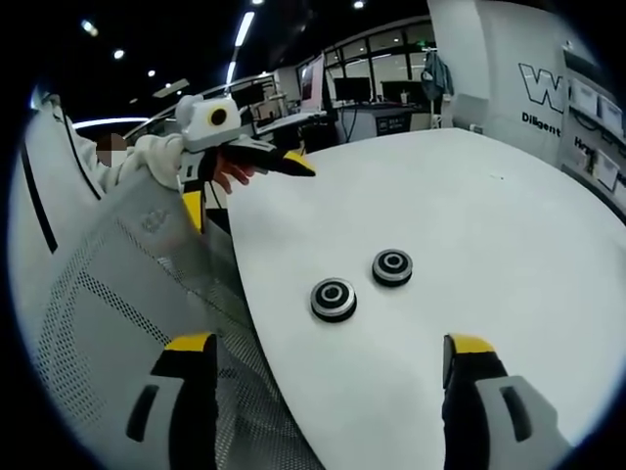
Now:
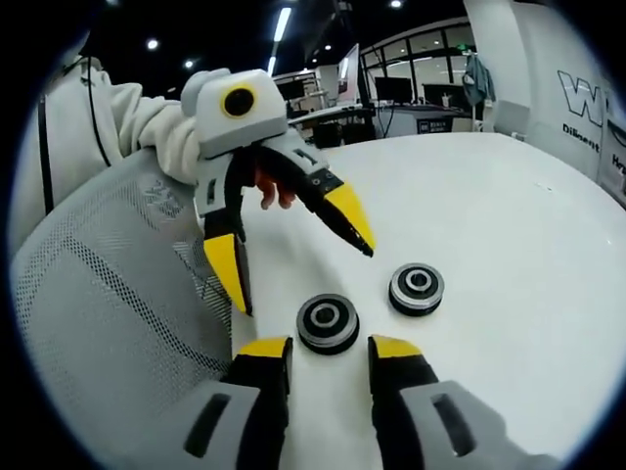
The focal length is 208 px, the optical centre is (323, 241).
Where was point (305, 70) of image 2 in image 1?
[264, 73]
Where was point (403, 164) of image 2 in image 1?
[368, 167]
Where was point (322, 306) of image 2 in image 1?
[329, 287]
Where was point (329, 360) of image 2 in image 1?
[338, 326]
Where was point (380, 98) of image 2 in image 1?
[338, 98]
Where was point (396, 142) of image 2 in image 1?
[360, 146]
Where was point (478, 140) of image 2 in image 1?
[438, 137]
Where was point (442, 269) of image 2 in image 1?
[410, 251]
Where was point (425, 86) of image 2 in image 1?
[384, 84]
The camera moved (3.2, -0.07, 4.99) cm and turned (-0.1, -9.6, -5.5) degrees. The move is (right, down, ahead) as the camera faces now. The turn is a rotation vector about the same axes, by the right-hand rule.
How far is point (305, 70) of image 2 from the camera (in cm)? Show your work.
Match in image 1: (264, 73)
Lens distortion: too large to triangulate
Depth by eye ≈ 351.4 cm
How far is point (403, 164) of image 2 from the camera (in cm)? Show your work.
Match in image 1: (368, 167)
Lens distortion: too large to triangulate
Depth by eye ≈ 38.2 cm
